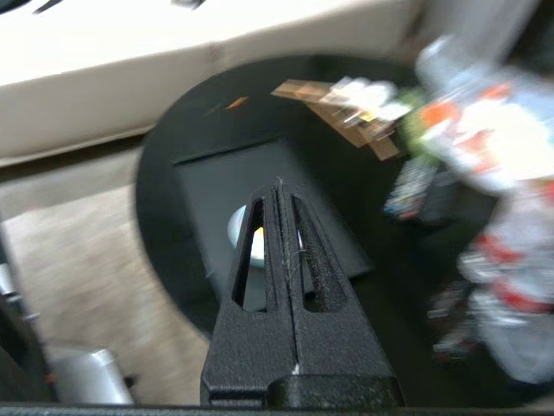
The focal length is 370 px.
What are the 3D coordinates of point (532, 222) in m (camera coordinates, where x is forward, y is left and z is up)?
(0.535, -0.342, -0.019)

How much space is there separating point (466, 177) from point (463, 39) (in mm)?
1262

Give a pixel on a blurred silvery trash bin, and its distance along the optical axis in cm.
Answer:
(86, 375), 65.6 cm

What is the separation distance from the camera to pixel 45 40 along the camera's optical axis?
1.118 meters

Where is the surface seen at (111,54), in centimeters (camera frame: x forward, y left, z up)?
(109.1, 50.1, 46.2)

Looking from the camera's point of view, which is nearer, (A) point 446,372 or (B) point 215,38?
(A) point 446,372

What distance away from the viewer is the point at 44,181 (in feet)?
4.228

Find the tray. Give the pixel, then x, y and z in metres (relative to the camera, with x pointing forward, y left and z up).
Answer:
[216,178], at (0.734, 0.122, 0.057)

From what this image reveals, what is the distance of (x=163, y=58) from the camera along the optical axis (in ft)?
3.775

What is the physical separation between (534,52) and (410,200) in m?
1.550

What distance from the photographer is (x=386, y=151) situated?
841mm

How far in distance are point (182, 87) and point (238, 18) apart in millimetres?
309

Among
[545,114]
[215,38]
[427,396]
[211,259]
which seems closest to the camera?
[427,396]

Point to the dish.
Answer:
(237, 228)

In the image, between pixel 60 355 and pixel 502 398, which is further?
pixel 60 355

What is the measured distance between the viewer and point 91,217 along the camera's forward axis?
3.934 feet

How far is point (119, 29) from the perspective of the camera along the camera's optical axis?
1.185 m

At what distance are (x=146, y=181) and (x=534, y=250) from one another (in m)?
0.633

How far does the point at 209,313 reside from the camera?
0.550 m

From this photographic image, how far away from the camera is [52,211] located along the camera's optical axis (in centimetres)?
120.6
